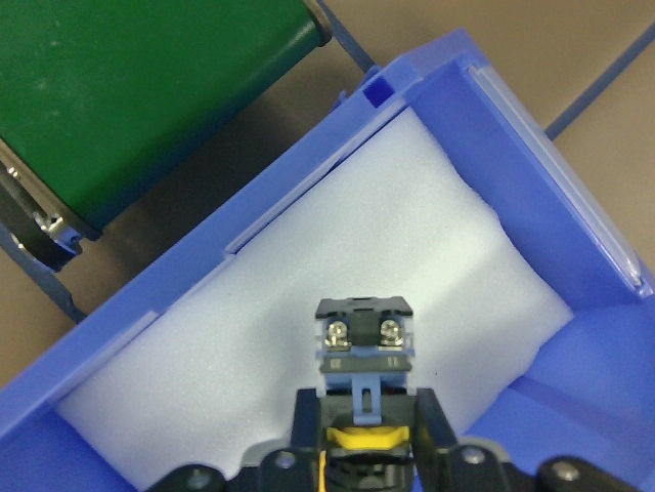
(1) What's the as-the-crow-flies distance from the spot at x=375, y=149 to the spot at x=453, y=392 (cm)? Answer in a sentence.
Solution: Taking depth into account, the spot at x=375, y=149 and the spot at x=453, y=392 are 15.5 cm apart.
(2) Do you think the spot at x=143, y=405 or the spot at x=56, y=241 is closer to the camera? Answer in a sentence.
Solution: Comparing the spot at x=143, y=405 with the spot at x=56, y=241, the nearer to the camera is the spot at x=56, y=241.
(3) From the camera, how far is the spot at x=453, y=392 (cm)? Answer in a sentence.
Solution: The camera is separated from the spot at x=453, y=392 by 29.1 cm.
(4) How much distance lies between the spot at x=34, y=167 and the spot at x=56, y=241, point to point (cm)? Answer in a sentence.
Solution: The Euclidean distance from the spot at x=34, y=167 to the spot at x=56, y=241 measures 3.4 cm.
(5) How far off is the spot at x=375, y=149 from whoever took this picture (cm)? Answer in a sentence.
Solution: The estimated depth of the spot at x=375, y=149 from the camera is 28.5 cm.
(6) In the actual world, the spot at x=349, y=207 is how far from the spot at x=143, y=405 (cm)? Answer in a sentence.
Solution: The distance from the spot at x=349, y=207 to the spot at x=143, y=405 is 15.9 cm.
